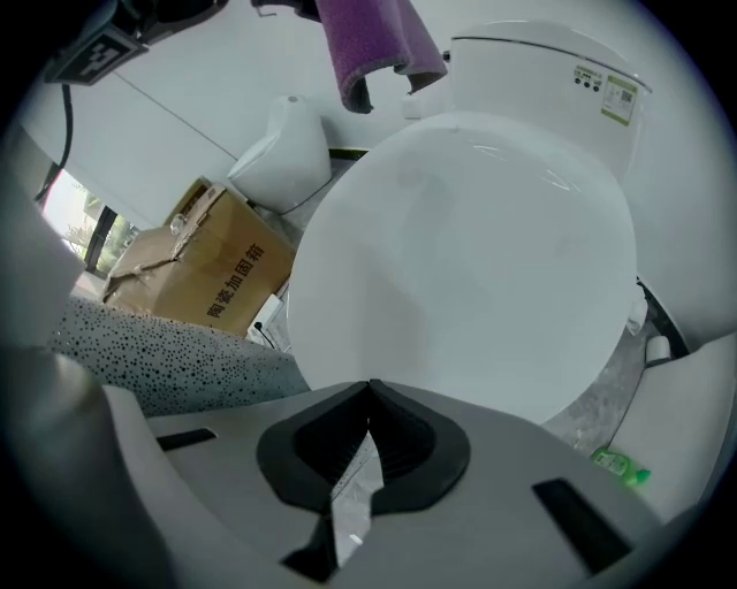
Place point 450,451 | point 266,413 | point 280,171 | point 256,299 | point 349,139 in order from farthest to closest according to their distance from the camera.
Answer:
point 349,139 → point 280,171 → point 256,299 → point 266,413 → point 450,451

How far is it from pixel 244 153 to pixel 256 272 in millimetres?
868

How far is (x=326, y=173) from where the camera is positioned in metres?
0.967

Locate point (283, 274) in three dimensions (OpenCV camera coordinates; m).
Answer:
(-0.387, -0.101, 0.729)

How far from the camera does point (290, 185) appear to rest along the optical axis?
871mm

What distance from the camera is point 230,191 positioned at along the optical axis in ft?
1.401

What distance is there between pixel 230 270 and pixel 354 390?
27.05 inches

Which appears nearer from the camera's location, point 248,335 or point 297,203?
point 248,335

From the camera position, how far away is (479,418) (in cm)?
6.0

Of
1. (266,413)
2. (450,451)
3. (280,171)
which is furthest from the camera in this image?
(280,171)

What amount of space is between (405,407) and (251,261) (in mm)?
724

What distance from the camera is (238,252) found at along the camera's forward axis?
53.4 cm

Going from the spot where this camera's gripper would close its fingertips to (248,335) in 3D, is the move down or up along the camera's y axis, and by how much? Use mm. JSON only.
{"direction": "down", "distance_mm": 122}

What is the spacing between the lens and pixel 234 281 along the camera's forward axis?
0.564 meters

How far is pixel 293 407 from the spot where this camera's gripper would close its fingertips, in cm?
4.6

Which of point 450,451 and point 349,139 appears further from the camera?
point 349,139

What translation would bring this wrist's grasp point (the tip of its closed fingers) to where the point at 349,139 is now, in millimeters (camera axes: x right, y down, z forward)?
(-129, -1089, 803)

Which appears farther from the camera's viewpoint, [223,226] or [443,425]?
[223,226]

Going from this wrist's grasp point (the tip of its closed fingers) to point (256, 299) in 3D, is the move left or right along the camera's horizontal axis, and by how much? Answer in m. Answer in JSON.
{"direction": "left", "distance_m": 0.485}

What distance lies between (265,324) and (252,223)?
0.413 meters

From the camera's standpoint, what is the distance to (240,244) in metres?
0.526

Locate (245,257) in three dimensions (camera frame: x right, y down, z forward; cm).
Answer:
(-46.6, -15.0, 56.3)

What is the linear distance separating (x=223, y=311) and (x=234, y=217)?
363mm

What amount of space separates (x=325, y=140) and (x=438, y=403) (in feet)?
4.288

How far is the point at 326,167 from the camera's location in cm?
94.2

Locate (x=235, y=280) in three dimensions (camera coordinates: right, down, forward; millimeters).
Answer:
(-515, -65, 567)

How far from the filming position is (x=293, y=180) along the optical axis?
851 millimetres
